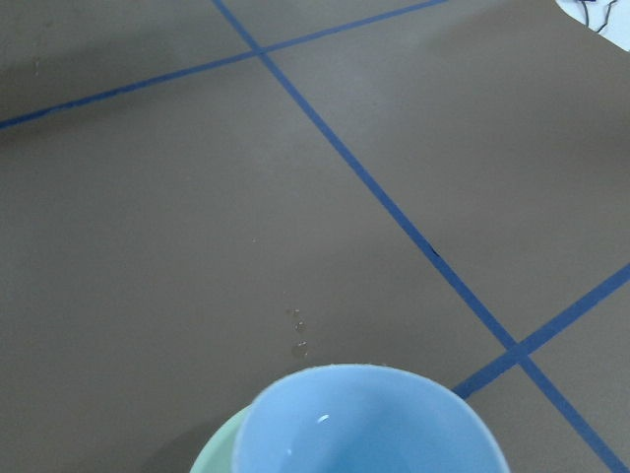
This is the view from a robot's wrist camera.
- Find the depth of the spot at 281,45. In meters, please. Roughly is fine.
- 0.56 meters
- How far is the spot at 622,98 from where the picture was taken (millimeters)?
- 521 millimeters
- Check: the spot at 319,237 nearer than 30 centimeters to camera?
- no
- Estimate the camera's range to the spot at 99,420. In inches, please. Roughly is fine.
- 11 inches
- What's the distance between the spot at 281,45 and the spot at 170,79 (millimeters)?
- 143 millimeters
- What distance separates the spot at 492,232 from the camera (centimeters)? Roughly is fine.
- 39 centimeters
